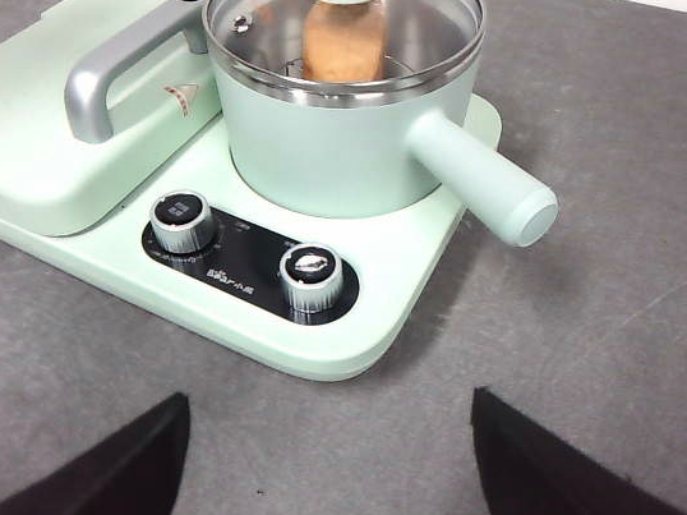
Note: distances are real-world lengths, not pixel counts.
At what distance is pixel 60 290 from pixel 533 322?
311mm

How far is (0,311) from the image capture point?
1.217 ft

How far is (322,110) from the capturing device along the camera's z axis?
29.2 centimetres

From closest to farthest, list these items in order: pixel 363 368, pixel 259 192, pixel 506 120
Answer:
pixel 363 368 < pixel 259 192 < pixel 506 120

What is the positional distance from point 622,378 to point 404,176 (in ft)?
0.573

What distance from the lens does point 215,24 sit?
328mm

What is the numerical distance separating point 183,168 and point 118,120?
0.049 m

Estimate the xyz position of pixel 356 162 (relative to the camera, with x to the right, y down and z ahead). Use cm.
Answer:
(0.7, -5.2, 31.6)

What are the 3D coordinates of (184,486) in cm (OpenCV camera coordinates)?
(-8.4, 12.0, 29.9)

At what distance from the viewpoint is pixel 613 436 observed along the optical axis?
1.045ft

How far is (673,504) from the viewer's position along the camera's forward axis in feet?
0.969

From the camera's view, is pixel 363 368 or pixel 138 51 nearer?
pixel 363 368

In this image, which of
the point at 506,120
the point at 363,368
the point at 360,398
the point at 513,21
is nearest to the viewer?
the point at 363,368

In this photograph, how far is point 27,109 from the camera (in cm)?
36.4

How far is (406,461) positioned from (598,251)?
0.684 ft

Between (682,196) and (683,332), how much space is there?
13.1 centimetres

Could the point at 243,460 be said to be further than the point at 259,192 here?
No

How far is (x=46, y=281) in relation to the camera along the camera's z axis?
0.388 meters

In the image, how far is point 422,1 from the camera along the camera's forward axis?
1.193ft

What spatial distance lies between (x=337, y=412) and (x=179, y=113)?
216 millimetres

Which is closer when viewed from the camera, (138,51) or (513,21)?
(138,51)

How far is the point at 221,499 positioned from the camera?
294 mm

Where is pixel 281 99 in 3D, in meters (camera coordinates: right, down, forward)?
(-0.032, -0.081, 0.296)
